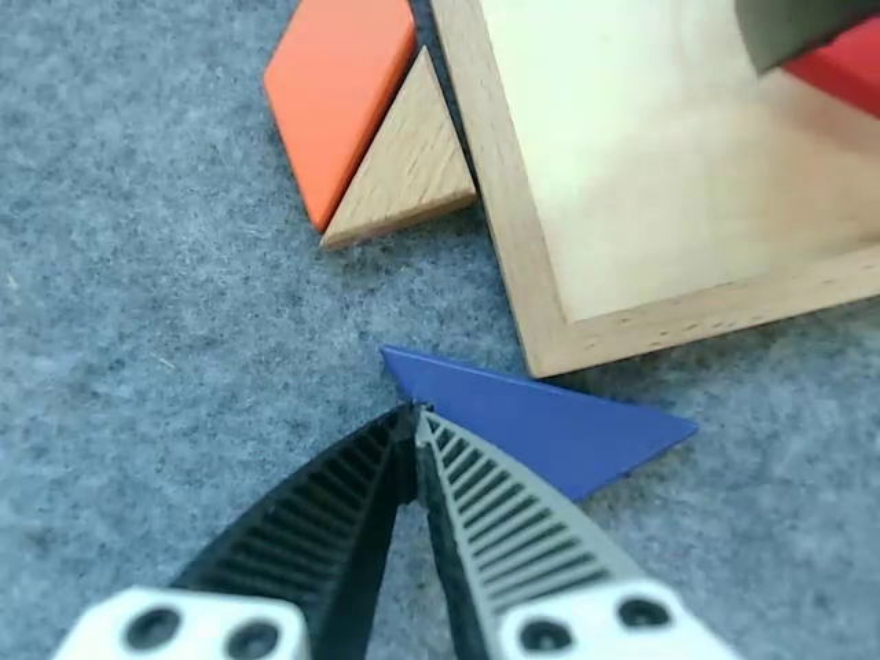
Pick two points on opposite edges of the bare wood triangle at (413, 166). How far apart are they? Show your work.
Real size: about 2.4 cm
Edge pixels: (370, 144), (473, 199)
Apparent size = sqrt((473 - 370)^2 + (199 - 144)^2) = 117 px
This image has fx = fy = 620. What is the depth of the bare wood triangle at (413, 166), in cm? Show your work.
Distance = focal length * real size / apparent size = 620 * 2.4 / 117 = 12.7 cm
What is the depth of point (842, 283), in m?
0.12
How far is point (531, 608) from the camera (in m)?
0.07
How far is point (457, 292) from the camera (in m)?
0.13
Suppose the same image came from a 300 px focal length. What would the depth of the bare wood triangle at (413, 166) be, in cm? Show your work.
Distance = focal length * real size / apparent size = 300 * 2.4 / 117 = 6.2 cm
